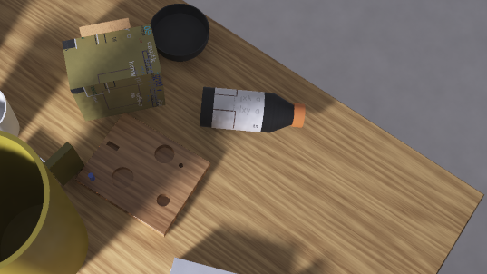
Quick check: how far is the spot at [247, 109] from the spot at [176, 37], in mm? ~163 millimeters.
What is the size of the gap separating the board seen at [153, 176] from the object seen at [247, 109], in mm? ~33 millimeters.
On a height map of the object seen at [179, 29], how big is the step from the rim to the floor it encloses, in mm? ~18 millimeters.
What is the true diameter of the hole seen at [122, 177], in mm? ~28 millimeters.
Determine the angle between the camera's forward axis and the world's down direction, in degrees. ~23 degrees.
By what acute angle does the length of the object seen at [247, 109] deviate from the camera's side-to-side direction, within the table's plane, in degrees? ~4 degrees.
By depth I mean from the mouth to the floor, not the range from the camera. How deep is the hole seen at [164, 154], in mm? ~10 millimeters.
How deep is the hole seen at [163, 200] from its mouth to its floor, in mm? ~11 millimeters.
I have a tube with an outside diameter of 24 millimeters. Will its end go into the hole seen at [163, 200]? No.
